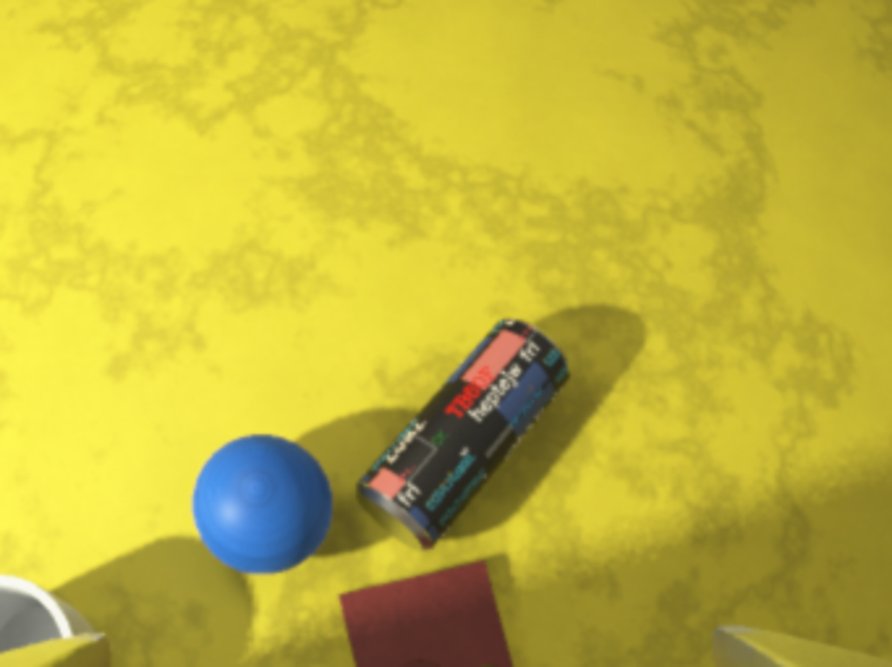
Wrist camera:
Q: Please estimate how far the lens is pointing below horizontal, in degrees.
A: 65
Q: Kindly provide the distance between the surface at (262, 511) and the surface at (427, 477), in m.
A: 0.09
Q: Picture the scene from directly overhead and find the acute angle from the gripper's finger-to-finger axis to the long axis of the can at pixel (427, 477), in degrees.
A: 50
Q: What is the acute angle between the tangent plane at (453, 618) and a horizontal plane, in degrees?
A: 0
